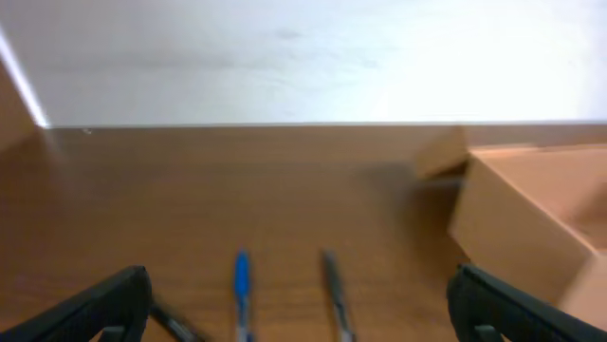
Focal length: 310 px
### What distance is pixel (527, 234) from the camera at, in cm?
24.0

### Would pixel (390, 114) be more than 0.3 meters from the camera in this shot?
Yep.

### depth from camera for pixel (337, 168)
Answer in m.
0.475

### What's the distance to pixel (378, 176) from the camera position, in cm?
45.4

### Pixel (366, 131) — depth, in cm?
59.2

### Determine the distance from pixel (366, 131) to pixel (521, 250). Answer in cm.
37.7

